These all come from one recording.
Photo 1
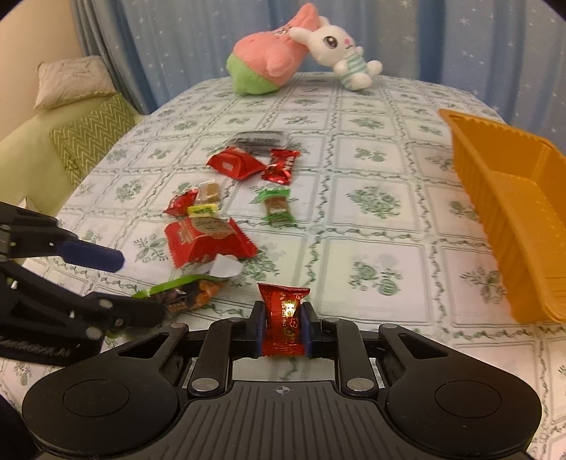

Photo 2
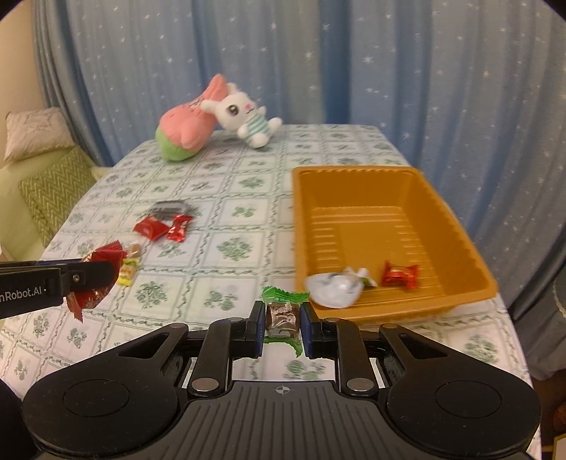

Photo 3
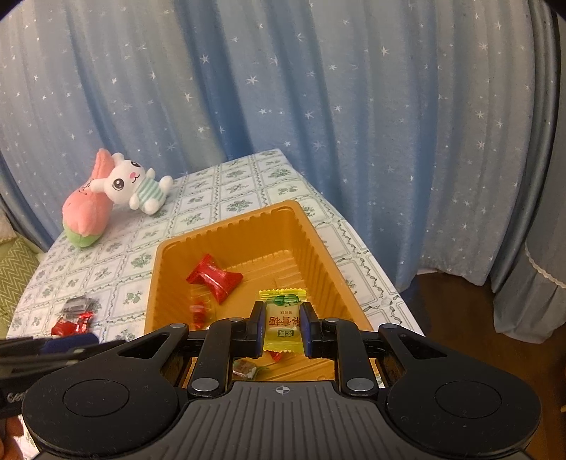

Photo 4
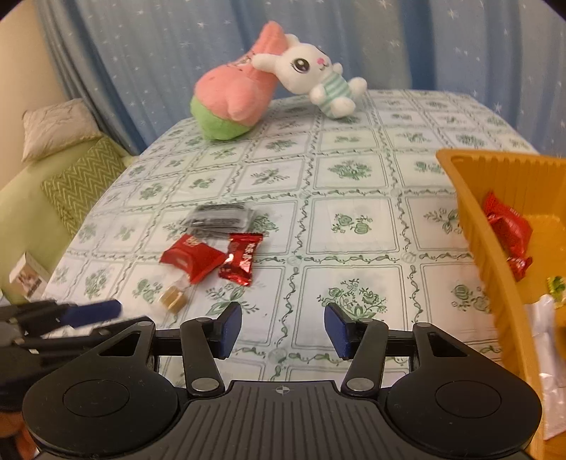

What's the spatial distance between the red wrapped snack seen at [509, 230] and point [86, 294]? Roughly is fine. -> Roughly 458 millimetres
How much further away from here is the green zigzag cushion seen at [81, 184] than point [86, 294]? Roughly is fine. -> Roughly 617 millimetres
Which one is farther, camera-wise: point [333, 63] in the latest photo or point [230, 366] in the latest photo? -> Point [333, 63] in the latest photo
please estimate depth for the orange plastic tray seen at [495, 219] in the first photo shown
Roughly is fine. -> Roughly 165 millimetres
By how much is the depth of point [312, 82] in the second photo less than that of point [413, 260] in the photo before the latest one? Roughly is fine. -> 376 millimetres
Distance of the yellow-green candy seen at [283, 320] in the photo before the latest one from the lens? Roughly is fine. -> Roughly 135 millimetres
